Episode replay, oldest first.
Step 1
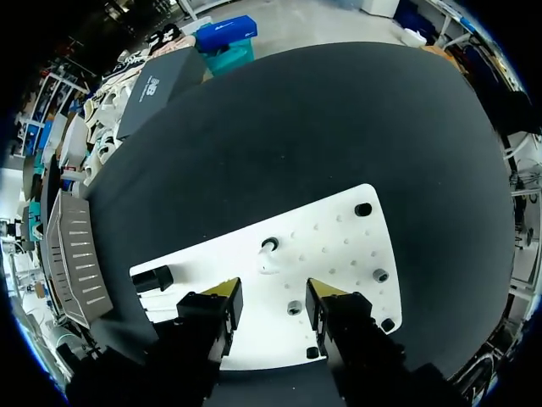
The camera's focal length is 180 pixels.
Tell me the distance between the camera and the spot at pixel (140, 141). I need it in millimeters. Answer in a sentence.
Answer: The spot at pixel (140, 141) lies at roughly 184 mm from the camera.
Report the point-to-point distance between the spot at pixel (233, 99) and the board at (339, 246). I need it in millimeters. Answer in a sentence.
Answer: The distance separating the spot at pixel (233, 99) and the board at (339, 246) is roughly 183 mm.
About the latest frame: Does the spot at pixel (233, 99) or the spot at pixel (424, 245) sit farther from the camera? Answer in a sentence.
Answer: Between the spot at pixel (233, 99) and the spot at pixel (424, 245), the more distant from the lens is the spot at pixel (233, 99).
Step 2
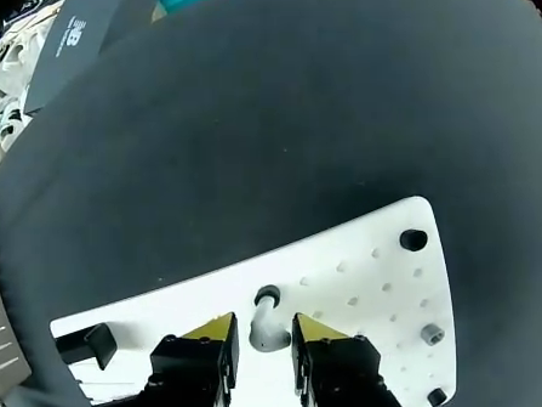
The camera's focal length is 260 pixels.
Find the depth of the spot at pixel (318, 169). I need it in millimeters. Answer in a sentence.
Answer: The z-distance from the camera to the spot at pixel (318, 169) is 136 mm.
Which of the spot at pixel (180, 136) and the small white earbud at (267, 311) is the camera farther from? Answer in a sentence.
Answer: Of the spot at pixel (180, 136) and the small white earbud at (267, 311), the one with the larger depth is the spot at pixel (180, 136).
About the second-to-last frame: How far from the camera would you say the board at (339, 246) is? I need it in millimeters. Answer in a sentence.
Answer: The board at (339, 246) has a depth from the camera of 139 mm.
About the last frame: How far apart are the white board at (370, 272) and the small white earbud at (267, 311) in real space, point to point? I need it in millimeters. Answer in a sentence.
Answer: In the real scene, the white board at (370, 272) and the small white earbud at (267, 311) are separated by 58 mm, point to point.
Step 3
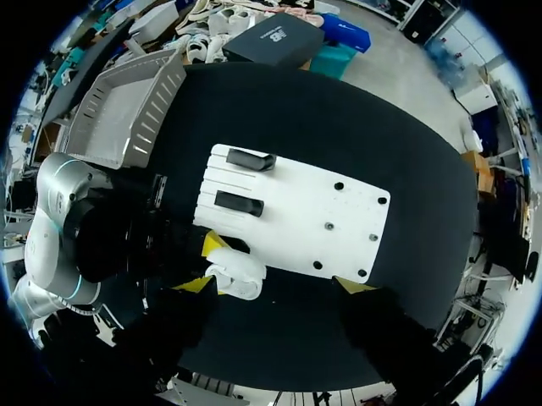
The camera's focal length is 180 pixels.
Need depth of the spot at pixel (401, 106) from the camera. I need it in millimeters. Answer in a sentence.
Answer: The scene depth at the spot at pixel (401, 106) is 1008 mm.
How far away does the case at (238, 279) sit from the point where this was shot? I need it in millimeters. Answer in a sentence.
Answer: The depth of the case at (238, 279) is 135 mm.
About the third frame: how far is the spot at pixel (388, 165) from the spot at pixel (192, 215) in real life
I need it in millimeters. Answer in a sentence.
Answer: The distance of the spot at pixel (192, 215) from the spot at pixel (388, 165) is about 342 mm.
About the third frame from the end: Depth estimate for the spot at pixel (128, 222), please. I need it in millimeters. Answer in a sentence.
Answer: The z-distance from the camera to the spot at pixel (128, 222) is 183 mm.
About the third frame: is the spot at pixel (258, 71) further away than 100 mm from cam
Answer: yep
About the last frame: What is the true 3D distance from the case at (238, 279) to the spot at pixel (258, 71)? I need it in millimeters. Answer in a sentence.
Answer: The distance separating the case at (238, 279) and the spot at pixel (258, 71) is roughly 342 mm.
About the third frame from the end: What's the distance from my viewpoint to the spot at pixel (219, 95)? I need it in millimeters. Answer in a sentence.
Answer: The camera sees the spot at pixel (219, 95) at a depth of 168 mm.
